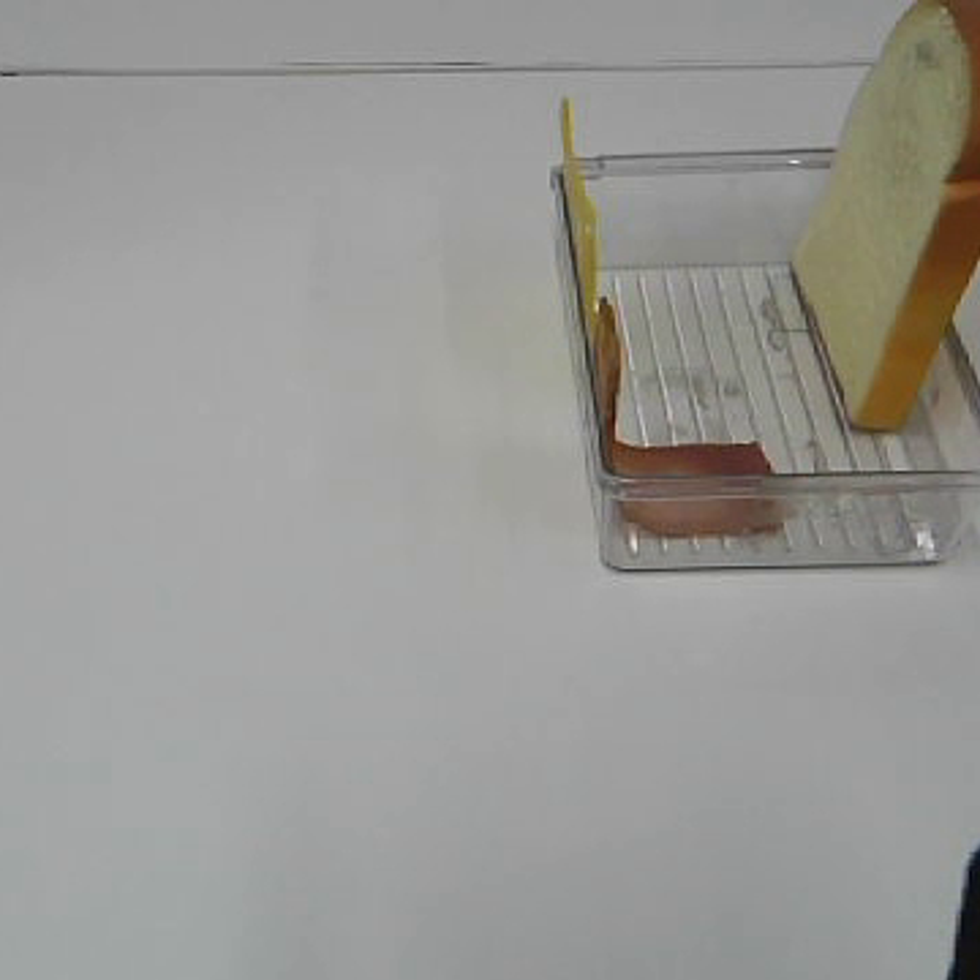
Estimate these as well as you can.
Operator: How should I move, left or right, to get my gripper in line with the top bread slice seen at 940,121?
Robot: right
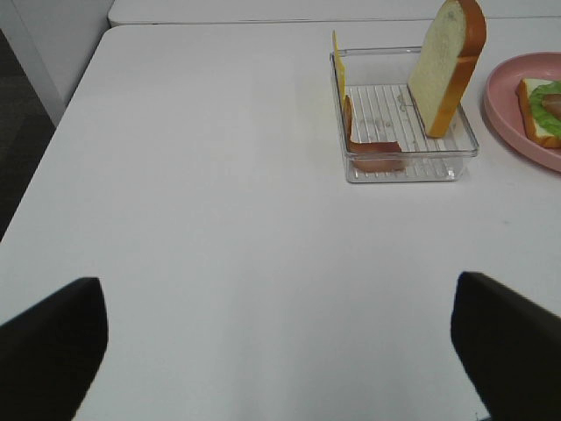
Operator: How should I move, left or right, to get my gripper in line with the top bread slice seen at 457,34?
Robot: right
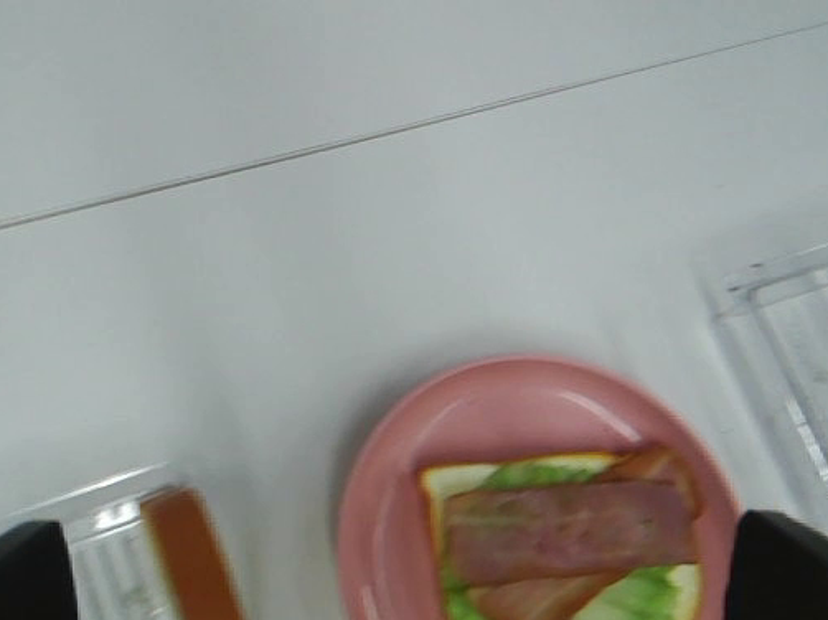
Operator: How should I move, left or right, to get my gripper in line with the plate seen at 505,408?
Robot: right
